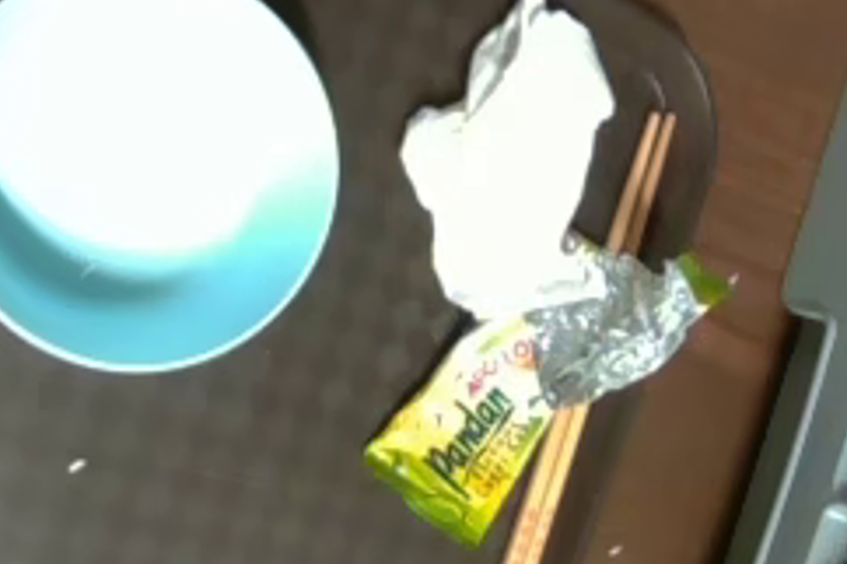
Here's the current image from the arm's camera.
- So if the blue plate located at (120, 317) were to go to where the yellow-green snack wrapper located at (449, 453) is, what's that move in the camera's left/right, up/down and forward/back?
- 109 mm right, 52 mm down, 73 mm forward.
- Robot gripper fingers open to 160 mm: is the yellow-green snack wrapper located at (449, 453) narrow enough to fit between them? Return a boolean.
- True
